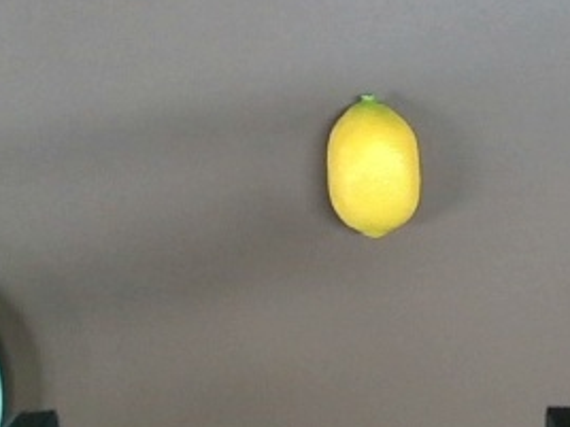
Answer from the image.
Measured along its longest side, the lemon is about 0.091 metres.
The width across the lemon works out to 0.057 metres.
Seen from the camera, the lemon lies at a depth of 0.513 metres.
